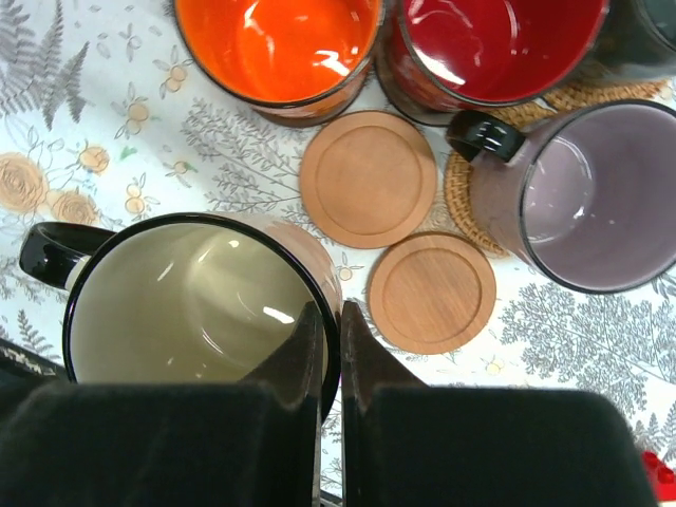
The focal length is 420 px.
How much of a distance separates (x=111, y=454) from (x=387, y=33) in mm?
226

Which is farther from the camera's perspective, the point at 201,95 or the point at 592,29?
the point at 201,95

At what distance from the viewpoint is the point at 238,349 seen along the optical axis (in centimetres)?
18.2

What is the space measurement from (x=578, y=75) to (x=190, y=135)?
24.2 centimetres

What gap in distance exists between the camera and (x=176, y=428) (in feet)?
0.103

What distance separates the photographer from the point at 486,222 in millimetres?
246

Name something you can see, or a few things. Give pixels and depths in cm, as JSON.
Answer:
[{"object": "orange cup", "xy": [277, 48], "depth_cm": 24.6}, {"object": "purple-grey cup", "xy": [592, 195], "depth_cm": 26.1}, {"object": "rattan coaster", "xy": [456, 200], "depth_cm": 27.5}, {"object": "cream cup", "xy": [180, 306], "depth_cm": 17.5}]

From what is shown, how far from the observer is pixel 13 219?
28.3cm

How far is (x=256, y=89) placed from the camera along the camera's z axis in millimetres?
248

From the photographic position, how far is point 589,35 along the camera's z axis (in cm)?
17.4

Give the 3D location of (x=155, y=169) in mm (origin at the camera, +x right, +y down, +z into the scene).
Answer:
(-122, -59, 275)

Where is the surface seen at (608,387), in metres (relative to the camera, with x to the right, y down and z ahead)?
(0.207, 0.099, 0.315)

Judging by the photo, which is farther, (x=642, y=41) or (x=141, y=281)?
(x=642, y=41)

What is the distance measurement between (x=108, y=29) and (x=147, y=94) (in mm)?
44

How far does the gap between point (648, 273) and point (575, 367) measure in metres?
0.140

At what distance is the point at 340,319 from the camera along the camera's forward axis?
125mm

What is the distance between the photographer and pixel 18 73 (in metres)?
0.261

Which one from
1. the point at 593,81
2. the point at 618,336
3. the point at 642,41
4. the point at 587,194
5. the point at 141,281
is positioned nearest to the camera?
the point at 141,281
